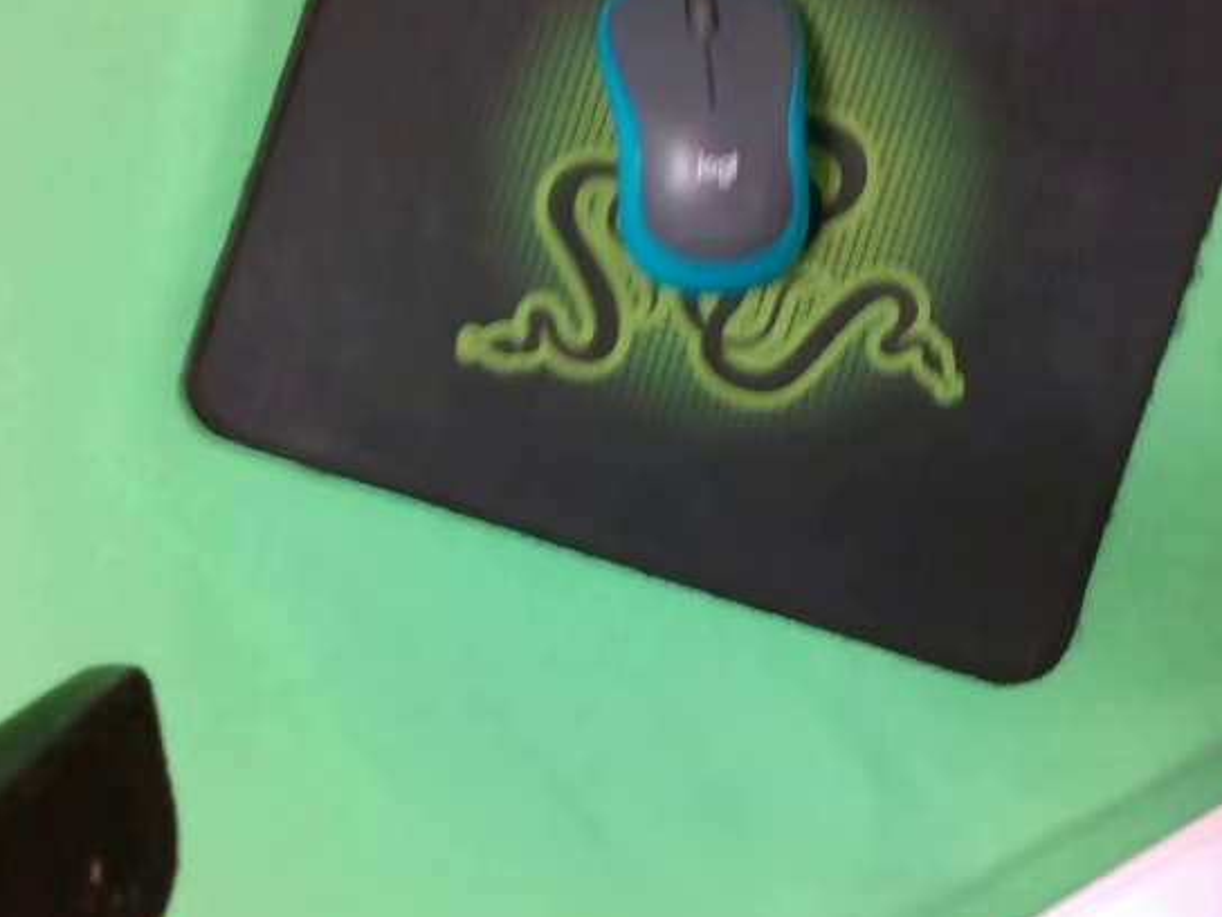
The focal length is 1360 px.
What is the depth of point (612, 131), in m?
0.412
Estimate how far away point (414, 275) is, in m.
0.408
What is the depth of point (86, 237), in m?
0.402
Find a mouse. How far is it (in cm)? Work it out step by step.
Pixel: (697, 39)
Edge pixels: (616, 130), (805, 124)
Size in the image = √((805 - 616)² + (130 - 124)²) = 189 px
Real size ≈ 5.3 cm
Depth = focal length · real size / size in the image = 1360 · 5.3 / 189 = 38.1 cm
